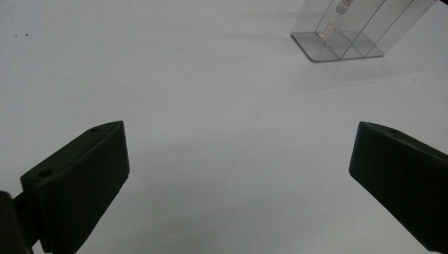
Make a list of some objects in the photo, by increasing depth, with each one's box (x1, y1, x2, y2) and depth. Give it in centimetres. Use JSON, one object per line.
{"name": "clear plastic container", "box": [292, 0, 436, 62], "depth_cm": 26.0}
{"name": "clear plastic tube", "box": [319, 0, 354, 40], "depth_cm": 26.2}

